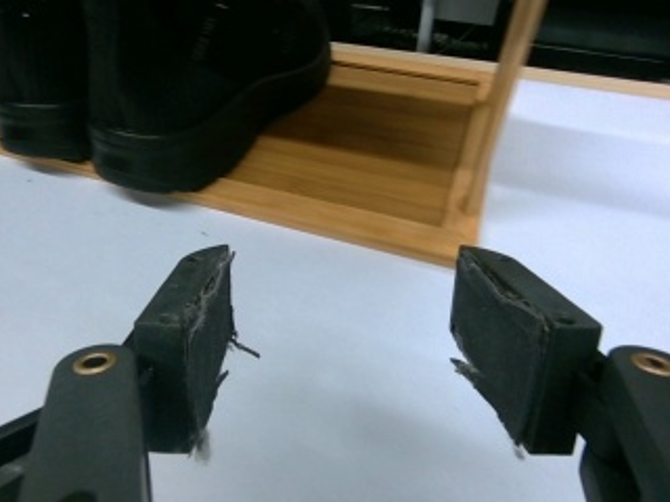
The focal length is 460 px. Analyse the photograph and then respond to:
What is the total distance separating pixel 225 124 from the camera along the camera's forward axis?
0.911ft

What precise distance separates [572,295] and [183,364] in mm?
224

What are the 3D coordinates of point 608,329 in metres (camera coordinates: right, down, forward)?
(0.131, 0.038, 0.227)

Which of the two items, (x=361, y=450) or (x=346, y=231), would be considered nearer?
(x=361, y=450)

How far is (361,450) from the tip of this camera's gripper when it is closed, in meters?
0.10

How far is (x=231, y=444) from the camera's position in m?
0.18

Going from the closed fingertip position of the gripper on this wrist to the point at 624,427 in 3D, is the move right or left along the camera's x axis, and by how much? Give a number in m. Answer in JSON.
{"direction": "right", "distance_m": 0.037}

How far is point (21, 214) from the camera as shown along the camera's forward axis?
0.898ft

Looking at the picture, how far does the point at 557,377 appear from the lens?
0.07 m

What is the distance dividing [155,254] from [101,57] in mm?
108

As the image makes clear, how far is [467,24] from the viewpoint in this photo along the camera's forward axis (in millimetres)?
1650

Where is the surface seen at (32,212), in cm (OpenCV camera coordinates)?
(-19.4, -2.5, 27.6)

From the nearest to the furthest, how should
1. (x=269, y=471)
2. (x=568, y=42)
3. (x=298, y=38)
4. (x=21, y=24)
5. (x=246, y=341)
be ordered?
1. (x=269, y=471)
2. (x=246, y=341)
3. (x=21, y=24)
4. (x=298, y=38)
5. (x=568, y=42)

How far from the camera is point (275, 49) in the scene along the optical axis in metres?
0.33

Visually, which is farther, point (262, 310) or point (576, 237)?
point (576, 237)

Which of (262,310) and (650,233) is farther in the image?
(650,233)

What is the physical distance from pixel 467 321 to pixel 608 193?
0.25 m

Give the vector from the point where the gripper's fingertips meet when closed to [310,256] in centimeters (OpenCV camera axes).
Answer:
(-1.5, -0.6, 14.2)

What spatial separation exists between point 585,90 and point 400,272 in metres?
0.27

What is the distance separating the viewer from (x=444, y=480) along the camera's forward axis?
0.18 meters

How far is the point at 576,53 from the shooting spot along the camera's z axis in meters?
1.06

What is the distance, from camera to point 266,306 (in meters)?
0.23

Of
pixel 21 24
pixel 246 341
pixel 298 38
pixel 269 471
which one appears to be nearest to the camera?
pixel 269 471

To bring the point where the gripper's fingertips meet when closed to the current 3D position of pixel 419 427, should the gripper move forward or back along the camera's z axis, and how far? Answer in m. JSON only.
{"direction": "forward", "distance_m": 0.077}

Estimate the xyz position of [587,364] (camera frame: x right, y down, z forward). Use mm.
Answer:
(40, 18, 74)

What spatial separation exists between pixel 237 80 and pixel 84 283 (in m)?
0.16
